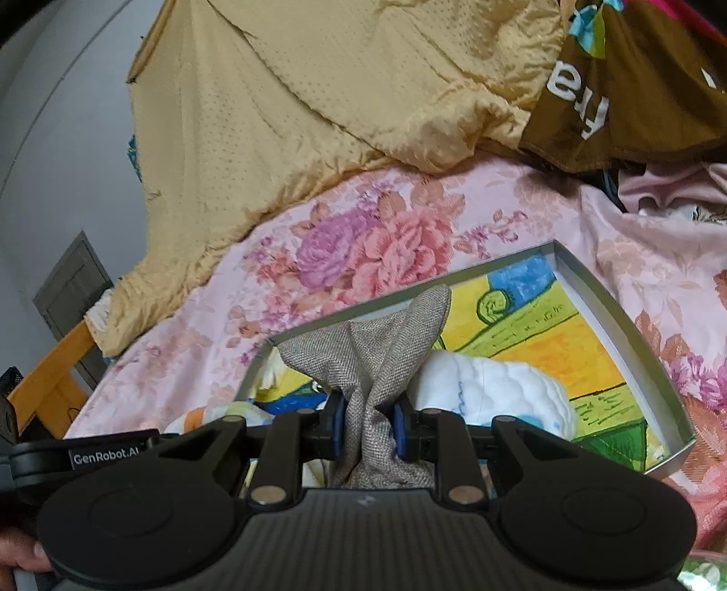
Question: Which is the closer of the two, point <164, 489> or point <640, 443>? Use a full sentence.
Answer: From the camera's viewpoint, the closer of point <164, 489> and point <640, 443> is point <164, 489>.

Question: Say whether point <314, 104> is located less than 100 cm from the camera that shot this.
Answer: yes

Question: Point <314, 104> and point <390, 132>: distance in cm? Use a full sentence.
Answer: The straight-line distance between point <314, 104> and point <390, 132> is 23.9 cm.

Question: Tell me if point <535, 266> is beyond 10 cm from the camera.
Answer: yes

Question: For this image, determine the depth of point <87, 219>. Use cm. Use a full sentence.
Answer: The distance between the lens and point <87, 219> is 107.0 cm.

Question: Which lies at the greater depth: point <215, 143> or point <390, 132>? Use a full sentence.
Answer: From the camera's viewpoint, the farther of point <215, 143> and point <390, 132> is point <215, 143>.

